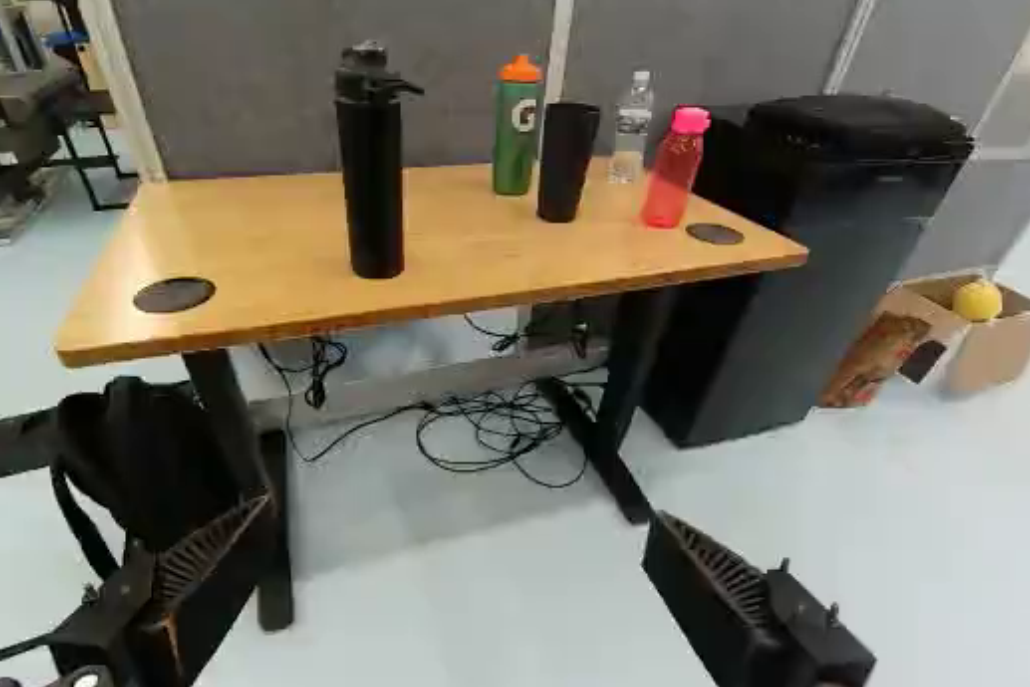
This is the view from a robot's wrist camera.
Q: How far is the green bottle located at column 516, row 136 from me, looking through this camera, in m?
A: 0.861m.
Q: Judging from the image, how far is the black backpack located at column 144, row 458 from the green bottle located at column 516, row 136, in m?
A: 0.904m.
Q: I want the one farther from the camera, the tall black bottle located at column 375, row 190 or the black backpack located at column 144, row 458.
A: The black backpack.
Q: Which of the desk located at column 269, row 283 or the pink bottle located at column 676, row 170 is the shorter distance from the camera?
A: The desk.
Q: As seen in the photo, which lies farther from the camera: the black cup located at column 568, row 166 or the grey partition located at column 321, row 52?
A: The grey partition.
